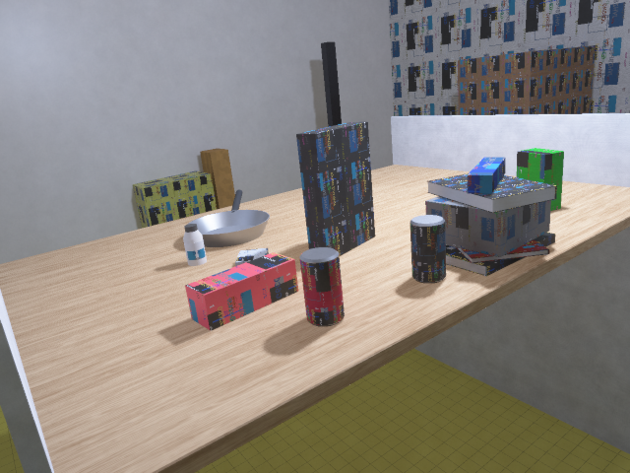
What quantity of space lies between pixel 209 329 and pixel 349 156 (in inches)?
20.24

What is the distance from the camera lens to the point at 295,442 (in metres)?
1.868

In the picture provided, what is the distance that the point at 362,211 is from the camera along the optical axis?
117.5 cm

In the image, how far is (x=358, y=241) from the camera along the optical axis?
3.862 ft

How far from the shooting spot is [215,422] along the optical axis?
0.603m

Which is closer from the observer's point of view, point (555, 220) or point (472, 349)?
point (555, 220)

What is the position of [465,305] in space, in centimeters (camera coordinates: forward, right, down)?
(83.3, 26.1, 12.1)

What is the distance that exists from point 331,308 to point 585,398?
4.639 feet

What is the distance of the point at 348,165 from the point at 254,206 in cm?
65.4

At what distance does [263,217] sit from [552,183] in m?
0.800

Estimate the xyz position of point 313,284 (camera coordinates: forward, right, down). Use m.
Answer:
(0.783, -0.002, 0.078)

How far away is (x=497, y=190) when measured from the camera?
37.69 inches

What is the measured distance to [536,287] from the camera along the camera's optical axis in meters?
1.771

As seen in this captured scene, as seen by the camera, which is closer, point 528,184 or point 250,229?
point 528,184

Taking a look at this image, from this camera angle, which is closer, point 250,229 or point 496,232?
point 496,232

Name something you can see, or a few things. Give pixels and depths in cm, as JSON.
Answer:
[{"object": "bottle", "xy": [194, 245], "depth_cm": 114.8}, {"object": "box", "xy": [241, 290], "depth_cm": 86.4}, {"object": "pan", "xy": [231, 224], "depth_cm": 146.0}]

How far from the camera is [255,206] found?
168.7 cm

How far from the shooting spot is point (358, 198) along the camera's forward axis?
1.155 metres
